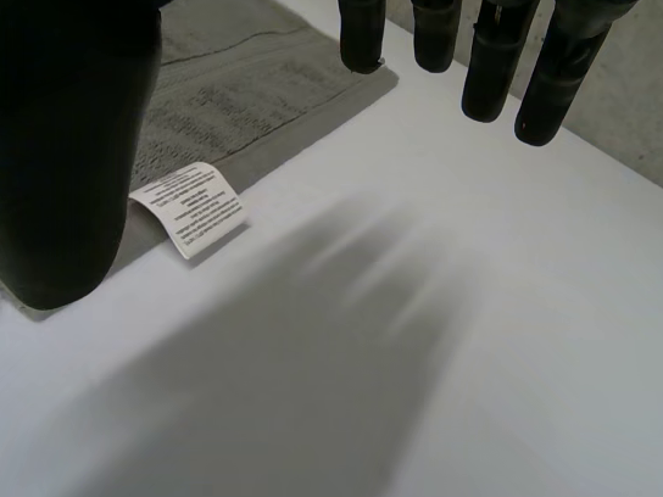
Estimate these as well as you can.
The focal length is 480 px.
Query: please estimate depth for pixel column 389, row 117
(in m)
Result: 0.392 metres
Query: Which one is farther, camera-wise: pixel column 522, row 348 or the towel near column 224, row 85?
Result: The towel near column 224, row 85
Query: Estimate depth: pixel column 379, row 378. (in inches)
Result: 7.6 inches
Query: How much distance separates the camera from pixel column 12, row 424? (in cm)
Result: 13.5 centimetres
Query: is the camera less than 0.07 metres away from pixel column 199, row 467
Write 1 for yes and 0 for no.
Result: 0
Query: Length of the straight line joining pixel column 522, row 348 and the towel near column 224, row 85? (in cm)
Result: 24.0 centimetres
